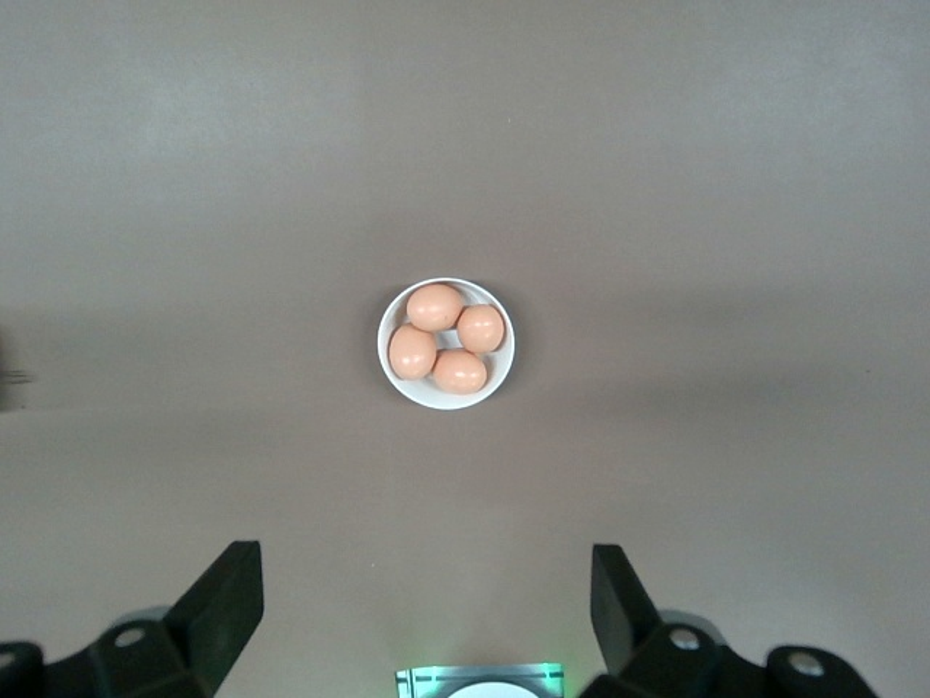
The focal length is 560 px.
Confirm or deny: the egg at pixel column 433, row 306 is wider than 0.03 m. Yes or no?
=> yes
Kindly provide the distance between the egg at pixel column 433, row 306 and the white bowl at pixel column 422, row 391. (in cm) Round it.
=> 8
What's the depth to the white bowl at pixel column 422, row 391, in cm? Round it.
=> 51
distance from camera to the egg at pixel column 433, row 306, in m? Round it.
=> 0.48
